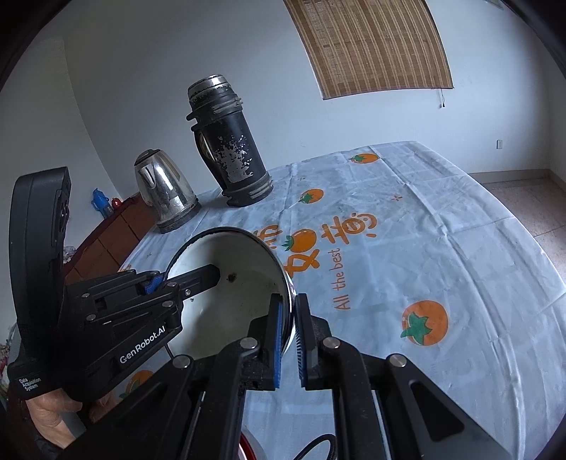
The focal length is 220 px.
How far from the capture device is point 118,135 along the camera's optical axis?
163.4 centimetres

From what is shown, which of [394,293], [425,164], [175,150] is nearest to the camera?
[394,293]

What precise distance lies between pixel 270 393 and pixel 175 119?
6.922 ft

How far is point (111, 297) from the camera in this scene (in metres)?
0.120

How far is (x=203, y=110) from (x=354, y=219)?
388 millimetres

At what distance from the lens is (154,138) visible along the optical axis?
167.1 cm

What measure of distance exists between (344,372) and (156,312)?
95 mm

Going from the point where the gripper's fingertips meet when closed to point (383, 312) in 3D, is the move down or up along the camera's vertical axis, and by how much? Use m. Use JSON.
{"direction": "down", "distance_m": 0.038}

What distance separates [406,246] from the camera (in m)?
0.265

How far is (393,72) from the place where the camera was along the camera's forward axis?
3.716 ft

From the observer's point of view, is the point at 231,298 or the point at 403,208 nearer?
the point at 231,298

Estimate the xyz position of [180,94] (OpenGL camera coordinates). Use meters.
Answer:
(-0.910, 1.295, -1.392)

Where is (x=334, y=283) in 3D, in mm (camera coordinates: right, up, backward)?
(61, -50, -262)

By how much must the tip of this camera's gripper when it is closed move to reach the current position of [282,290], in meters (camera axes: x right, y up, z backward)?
(-0.003, 0.008, -0.001)

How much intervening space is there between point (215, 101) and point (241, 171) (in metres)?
0.178

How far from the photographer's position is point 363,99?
1.327 metres

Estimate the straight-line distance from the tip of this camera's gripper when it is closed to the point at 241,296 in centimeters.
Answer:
4.2

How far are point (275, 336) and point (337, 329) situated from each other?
0.150 m

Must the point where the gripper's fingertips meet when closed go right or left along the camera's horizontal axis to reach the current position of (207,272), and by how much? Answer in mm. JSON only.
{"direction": "left", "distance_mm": 60}

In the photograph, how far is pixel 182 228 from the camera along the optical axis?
574 millimetres

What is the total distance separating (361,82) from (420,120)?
22.60 inches

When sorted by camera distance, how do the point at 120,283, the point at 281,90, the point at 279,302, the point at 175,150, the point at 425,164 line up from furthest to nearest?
the point at 175,150
the point at 281,90
the point at 425,164
the point at 120,283
the point at 279,302

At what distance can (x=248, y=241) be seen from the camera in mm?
143

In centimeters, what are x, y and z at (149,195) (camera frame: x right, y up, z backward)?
(-39.7, 14.0, -53.7)

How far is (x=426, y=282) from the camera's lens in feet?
0.699

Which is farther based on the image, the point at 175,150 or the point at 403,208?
the point at 175,150

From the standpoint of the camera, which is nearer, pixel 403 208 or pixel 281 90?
pixel 403 208
